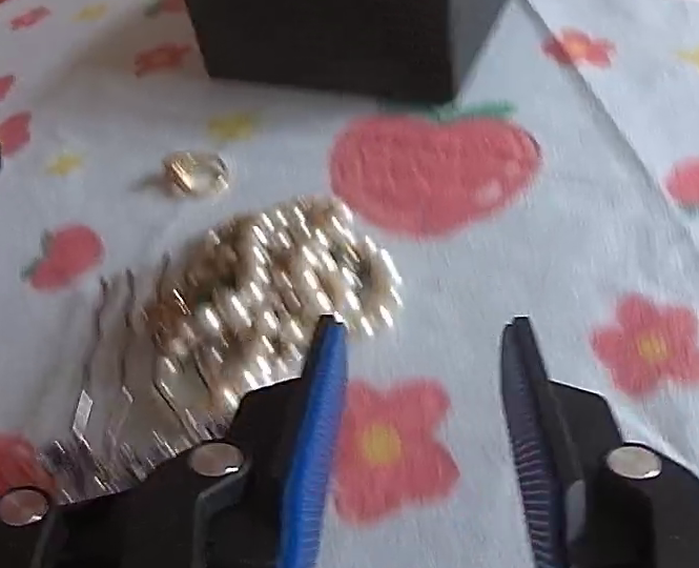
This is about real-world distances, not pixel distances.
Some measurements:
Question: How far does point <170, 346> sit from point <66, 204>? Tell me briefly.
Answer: Straight line: 10.9 centimeters.

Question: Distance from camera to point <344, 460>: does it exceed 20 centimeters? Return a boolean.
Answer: False

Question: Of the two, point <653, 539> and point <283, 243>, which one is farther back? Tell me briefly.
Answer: It's point <283, 243>.

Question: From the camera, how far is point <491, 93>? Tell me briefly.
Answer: Estimated at 26.0 centimeters.

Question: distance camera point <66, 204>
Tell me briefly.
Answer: Point <66, 204> sits about 25.5 centimeters away.

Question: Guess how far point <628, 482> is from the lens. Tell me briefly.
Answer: Point <628, 482> sits about 7.2 centimeters away.

